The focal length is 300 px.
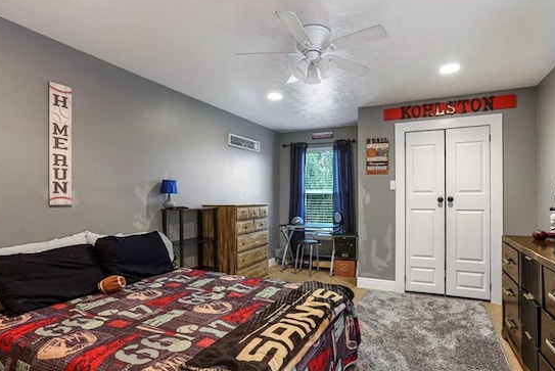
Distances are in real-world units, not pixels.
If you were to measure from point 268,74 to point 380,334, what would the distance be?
2.64 m

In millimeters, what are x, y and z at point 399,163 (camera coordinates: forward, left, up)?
(3816, -1581, 288)

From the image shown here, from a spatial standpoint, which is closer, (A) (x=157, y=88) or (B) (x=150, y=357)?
(B) (x=150, y=357)

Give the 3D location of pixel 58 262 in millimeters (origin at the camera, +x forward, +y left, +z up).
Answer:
(2114, 1462, -519)

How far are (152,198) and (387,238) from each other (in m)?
2.89

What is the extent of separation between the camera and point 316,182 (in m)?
5.54

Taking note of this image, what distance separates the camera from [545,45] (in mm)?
2294

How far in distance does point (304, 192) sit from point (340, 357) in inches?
147

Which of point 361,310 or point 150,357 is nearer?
point 150,357

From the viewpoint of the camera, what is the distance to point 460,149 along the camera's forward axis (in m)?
3.50

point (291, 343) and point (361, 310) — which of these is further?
point (361, 310)

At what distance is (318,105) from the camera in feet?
13.2

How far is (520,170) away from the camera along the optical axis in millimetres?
3226

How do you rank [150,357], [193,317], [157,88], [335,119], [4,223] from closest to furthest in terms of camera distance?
1. [150,357]
2. [193,317]
3. [4,223]
4. [157,88]
5. [335,119]

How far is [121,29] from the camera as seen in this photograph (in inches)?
89.7

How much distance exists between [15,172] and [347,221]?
421 centimetres

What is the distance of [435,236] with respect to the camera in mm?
3608

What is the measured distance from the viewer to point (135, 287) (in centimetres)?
228

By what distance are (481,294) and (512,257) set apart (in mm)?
1500

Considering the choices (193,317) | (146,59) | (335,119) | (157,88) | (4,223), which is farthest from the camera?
(335,119)

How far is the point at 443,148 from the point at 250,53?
2616mm

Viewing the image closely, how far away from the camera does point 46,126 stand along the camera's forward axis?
7.84 ft

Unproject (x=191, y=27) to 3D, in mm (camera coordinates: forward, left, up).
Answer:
(2213, 595, 1111)
